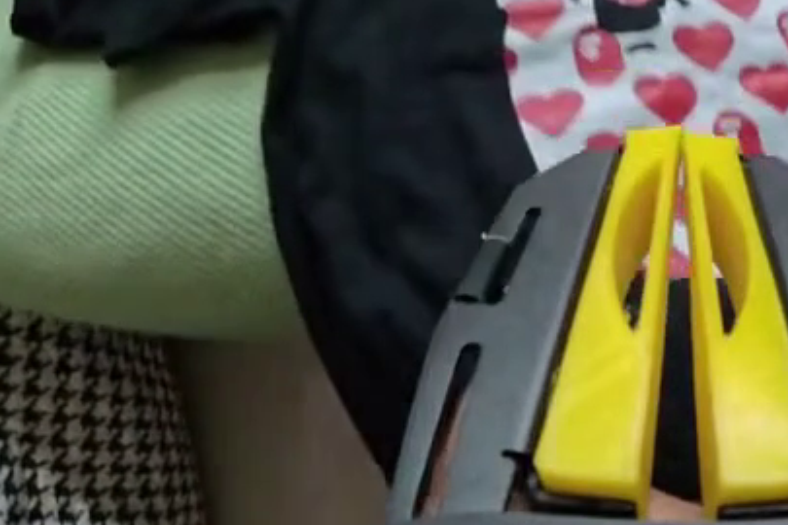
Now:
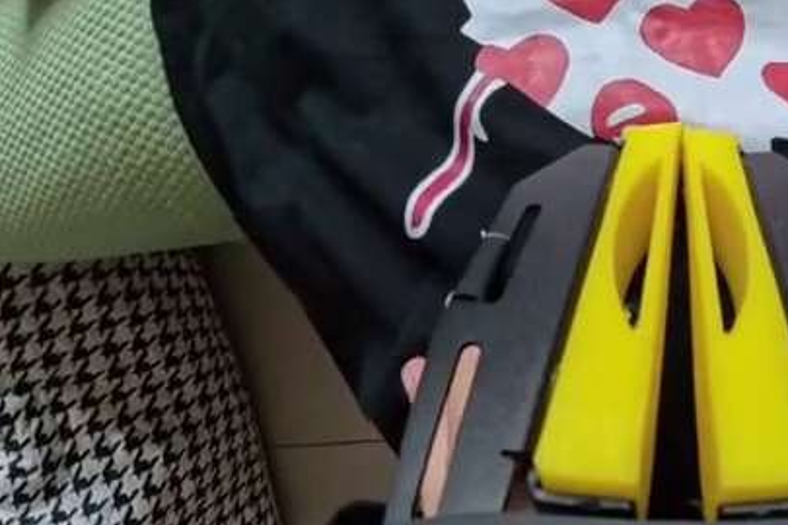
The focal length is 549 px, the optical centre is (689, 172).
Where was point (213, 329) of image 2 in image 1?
[180, 426]
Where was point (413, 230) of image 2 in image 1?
hidden
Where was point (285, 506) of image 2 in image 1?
out of view
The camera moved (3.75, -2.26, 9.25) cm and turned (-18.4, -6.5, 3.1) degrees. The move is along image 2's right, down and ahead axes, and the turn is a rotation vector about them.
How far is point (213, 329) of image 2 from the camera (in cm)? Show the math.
Match in image 1: (180, 426)
Lens distortion: too large to triangulate
Estimated depth: about 53.9 cm
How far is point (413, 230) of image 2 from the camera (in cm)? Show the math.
Match in image 1: hidden, so can't triangulate
Estimated depth: about 18.8 cm
